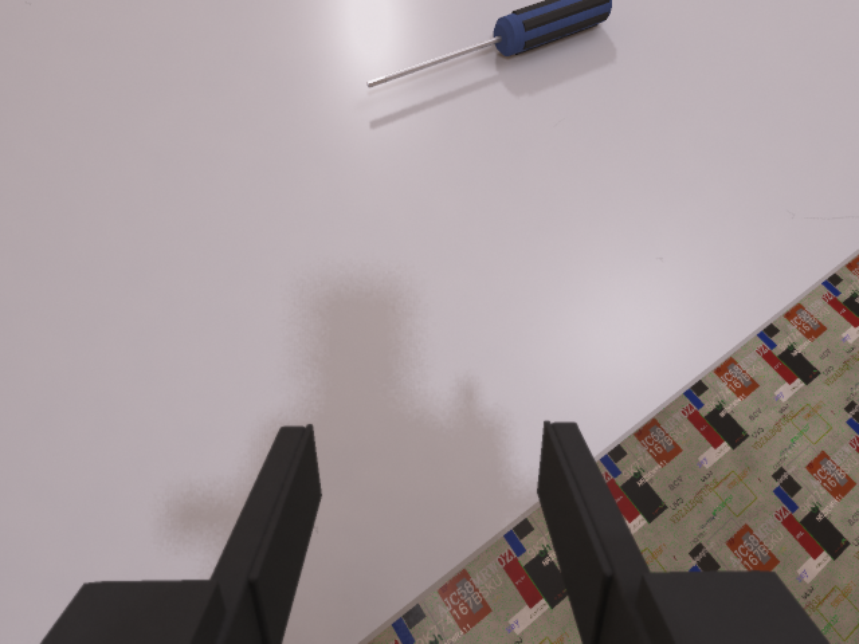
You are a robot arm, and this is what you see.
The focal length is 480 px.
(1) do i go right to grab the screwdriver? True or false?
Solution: True
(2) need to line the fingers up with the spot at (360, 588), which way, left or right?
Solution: Hmm, left.
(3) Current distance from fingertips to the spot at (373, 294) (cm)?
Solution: Looks like 12.5 centimeters.
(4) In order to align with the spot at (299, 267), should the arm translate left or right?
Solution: Left!
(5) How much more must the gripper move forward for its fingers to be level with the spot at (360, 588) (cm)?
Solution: 3.8 centimeters ahead.
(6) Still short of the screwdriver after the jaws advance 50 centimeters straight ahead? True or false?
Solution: False
